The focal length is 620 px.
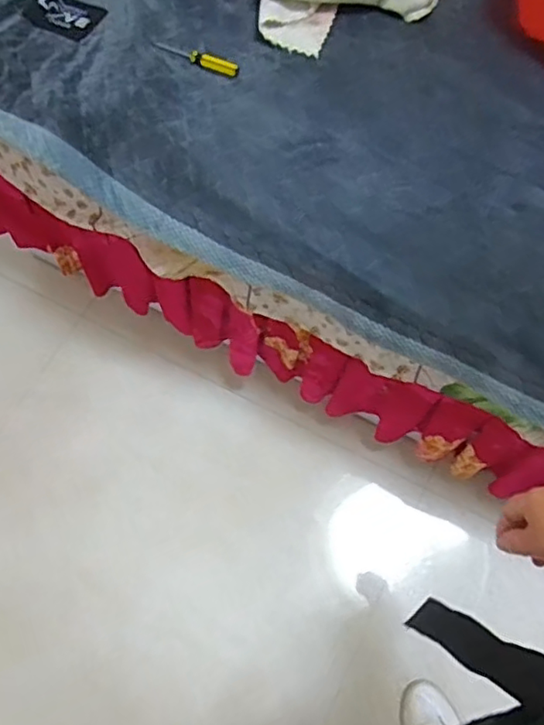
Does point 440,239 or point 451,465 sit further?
point 451,465

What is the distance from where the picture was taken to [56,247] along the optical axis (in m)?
1.166

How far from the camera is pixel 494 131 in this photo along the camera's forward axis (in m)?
0.863

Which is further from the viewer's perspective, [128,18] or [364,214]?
[128,18]

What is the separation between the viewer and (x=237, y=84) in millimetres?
895

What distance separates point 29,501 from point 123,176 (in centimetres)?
65.0

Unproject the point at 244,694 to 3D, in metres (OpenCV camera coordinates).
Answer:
(-0.046, 0.556, 1.056)

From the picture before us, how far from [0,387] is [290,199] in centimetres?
74.5

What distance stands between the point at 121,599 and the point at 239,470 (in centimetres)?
30.9

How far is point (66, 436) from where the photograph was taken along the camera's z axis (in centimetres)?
122.1

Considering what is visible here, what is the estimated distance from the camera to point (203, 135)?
0.862 m

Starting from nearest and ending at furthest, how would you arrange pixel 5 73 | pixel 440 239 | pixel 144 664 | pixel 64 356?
pixel 440 239 → pixel 5 73 → pixel 144 664 → pixel 64 356

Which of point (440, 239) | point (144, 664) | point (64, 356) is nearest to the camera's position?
point (440, 239)

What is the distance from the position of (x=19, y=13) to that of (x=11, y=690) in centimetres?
108.7

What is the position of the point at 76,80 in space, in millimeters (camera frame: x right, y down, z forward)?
(-279, -402, 886)

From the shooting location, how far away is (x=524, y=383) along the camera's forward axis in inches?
31.13

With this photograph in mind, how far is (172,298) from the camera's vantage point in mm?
1108

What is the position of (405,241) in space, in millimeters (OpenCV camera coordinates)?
(176, -158, 810)

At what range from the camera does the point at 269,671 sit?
41.83 inches

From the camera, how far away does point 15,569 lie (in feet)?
3.740

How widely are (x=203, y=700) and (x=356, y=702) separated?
0.837 feet

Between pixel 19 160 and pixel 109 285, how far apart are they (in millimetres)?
278

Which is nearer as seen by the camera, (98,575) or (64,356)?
(98,575)
